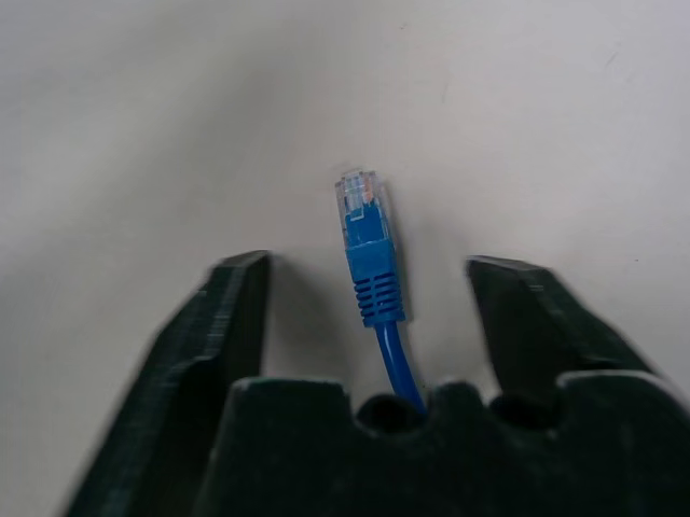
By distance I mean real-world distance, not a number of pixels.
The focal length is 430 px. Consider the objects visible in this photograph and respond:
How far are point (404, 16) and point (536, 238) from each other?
0.265 ft

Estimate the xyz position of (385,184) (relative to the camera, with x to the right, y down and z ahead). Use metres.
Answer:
(0.012, -0.019, 0.115)

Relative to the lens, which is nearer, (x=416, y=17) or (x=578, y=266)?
(x=578, y=266)

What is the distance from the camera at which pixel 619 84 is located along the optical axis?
12.0 centimetres

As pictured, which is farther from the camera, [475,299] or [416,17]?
[416,17]

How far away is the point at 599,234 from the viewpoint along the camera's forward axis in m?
0.103

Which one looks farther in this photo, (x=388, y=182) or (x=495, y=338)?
(x=388, y=182)

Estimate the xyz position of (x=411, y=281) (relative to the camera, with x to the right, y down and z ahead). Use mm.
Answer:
(18, 6, 109)

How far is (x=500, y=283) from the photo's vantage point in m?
0.089

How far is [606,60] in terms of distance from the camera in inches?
4.82

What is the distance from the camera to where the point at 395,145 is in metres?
0.118

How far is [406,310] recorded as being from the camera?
0.353ft

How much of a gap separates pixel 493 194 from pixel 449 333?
0.122 feet

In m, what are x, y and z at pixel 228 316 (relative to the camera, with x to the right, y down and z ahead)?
(-0.018, 0.010, 0.069)

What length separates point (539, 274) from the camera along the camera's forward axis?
0.262 ft

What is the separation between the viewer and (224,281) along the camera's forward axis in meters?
0.080

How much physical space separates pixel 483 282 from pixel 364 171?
0.043 metres

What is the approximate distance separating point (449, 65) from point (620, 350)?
0.095 meters

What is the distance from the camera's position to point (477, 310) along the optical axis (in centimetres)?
10.3

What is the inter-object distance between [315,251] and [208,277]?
0.032 meters
